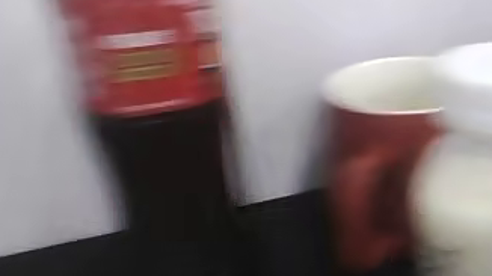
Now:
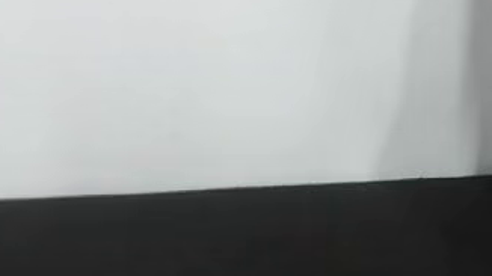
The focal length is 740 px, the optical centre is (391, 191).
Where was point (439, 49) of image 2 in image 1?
[57, 149]
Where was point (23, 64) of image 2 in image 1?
out of view
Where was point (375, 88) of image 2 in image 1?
[15, 182]
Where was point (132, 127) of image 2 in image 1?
out of view
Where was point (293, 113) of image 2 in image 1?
out of view
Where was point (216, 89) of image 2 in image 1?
out of view
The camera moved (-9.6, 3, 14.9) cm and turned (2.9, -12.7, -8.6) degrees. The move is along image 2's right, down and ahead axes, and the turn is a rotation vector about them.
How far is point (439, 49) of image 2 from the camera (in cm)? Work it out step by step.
In image 1: (57, 149)
Lens distortion: small
Without the rotation = (57, 149) rotated by (-2.9, 12.7, 8.6) degrees = (246, 154)
Shift in x = 246 - 439 = -193 px
Pixels from centre = 246 - 391 = -145 px
Depth = (focal length * move right - pixels from centre * move ahead) / shift = (740 * (-9.6) - (-145) * 14.9) / (-193) = (-7104 - (-2160.5)) / (-193) = -4943.5 / (-193) = 25.6 cm
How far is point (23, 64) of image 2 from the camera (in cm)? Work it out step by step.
In image 1: out of view, so can't triangulate
Estimated depth ≈ 24.2 cm
